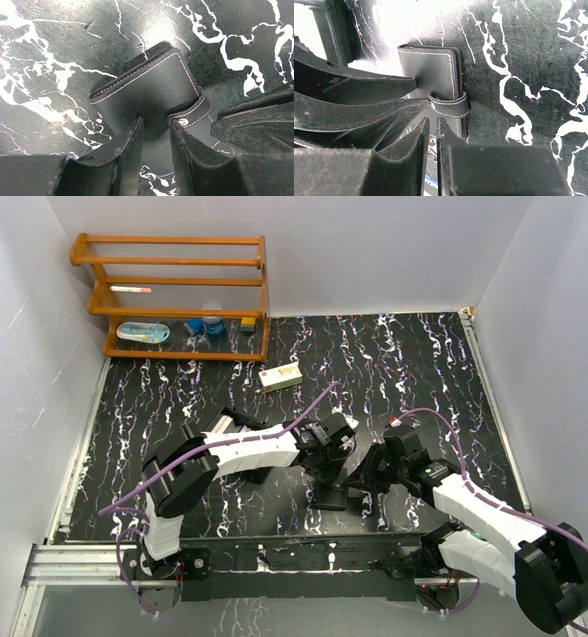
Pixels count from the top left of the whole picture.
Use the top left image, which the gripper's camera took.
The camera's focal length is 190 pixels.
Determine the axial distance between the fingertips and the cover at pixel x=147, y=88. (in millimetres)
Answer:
12mm
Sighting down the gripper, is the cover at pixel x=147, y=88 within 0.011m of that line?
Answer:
no
